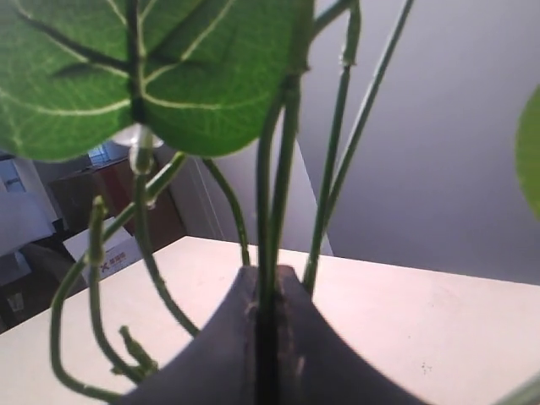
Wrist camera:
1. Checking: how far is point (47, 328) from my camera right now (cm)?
About 62.5 centimetres from the camera.
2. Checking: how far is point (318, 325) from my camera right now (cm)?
About 8.5 centimetres from the camera.
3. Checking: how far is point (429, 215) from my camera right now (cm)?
About 76.9 centimetres from the camera.
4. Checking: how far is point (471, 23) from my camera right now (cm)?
About 56.8 centimetres from the camera.
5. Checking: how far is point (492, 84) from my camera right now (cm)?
About 58.2 centimetres from the camera.
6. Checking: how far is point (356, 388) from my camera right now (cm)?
About 6.4 centimetres from the camera.
